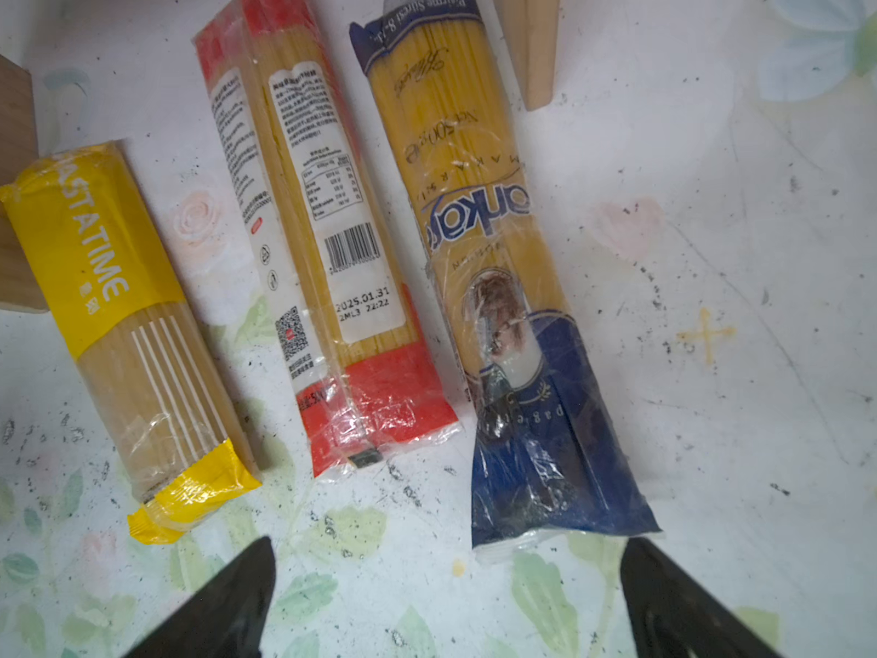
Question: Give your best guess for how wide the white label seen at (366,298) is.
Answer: The white label seen at (366,298): about 3 centimetres.

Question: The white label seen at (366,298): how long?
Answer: I make the white label seen at (366,298) about 16 centimetres.

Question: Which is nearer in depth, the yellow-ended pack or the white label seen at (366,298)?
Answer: The white label, I think.

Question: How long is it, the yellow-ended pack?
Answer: Maybe 26 centimetres.

